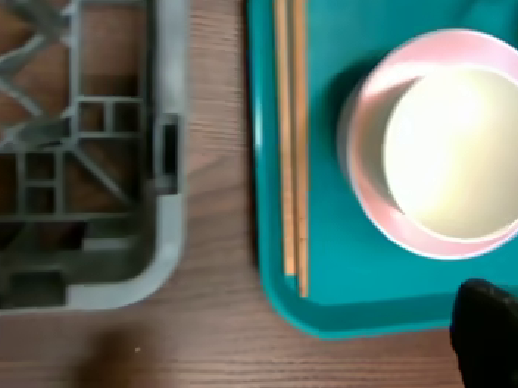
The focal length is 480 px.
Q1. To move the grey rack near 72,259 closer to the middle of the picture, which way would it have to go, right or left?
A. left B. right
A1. B.

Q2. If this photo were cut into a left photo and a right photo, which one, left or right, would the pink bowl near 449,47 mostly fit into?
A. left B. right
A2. B.

